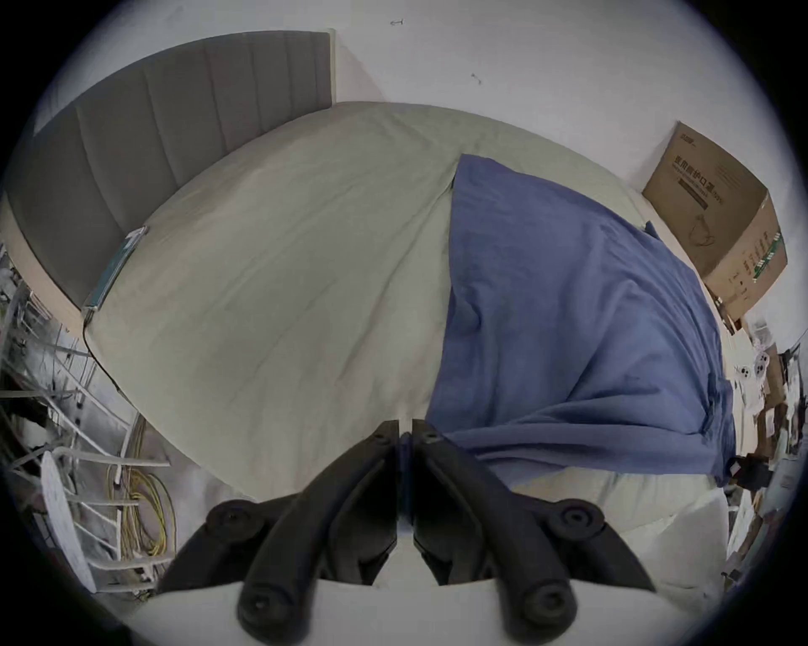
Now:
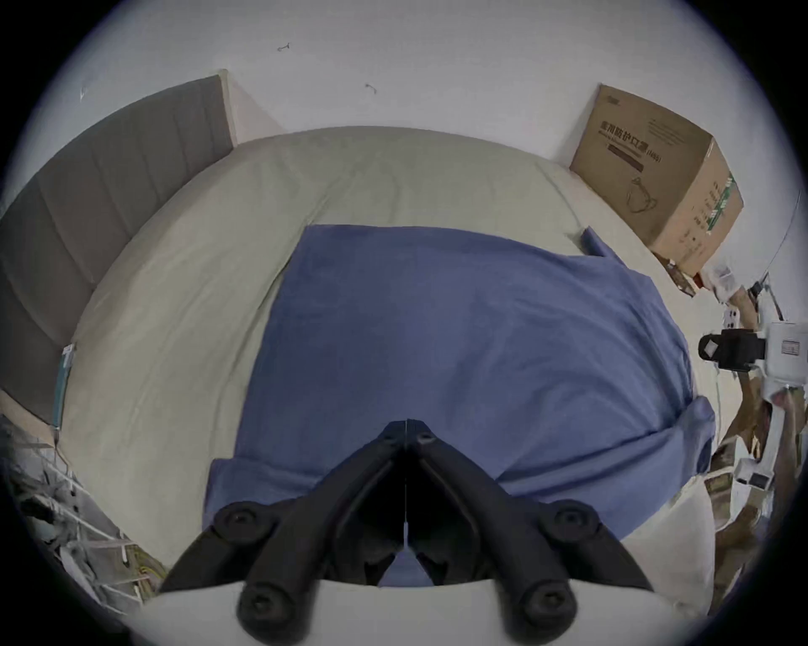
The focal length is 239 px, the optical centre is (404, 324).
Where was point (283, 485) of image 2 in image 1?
[466, 359]
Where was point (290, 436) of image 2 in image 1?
[476, 313]
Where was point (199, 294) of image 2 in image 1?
[347, 191]
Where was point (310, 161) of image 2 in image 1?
[429, 126]
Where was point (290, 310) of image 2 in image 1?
[459, 220]
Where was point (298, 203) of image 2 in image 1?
[435, 152]
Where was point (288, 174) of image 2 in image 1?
[412, 130]
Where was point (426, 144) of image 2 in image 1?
[526, 139]
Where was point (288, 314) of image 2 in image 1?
[458, 222]
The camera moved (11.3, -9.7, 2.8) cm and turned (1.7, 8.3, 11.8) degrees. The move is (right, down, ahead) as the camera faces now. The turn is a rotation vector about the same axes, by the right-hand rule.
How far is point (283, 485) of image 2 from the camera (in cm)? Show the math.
In image 1: (466, 359)
Lens distortion: too large to triangulate
Depth: about 13.5 cm
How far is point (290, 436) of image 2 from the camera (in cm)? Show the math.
In image 1: (476, 313)
Lens distortion: too large to triangulate
Depth: about 15.6 cm
